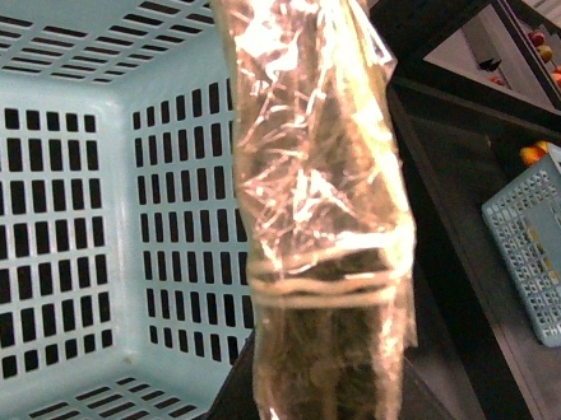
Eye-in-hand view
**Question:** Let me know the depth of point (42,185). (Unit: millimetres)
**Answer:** 322 mm

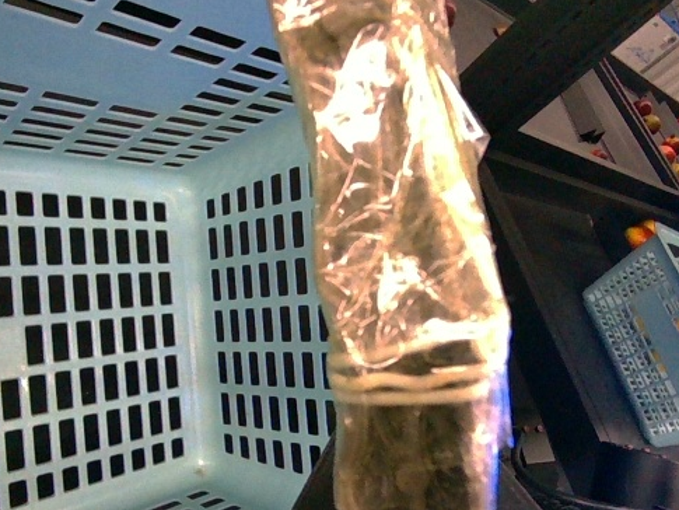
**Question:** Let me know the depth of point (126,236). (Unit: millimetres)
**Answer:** 342 mm

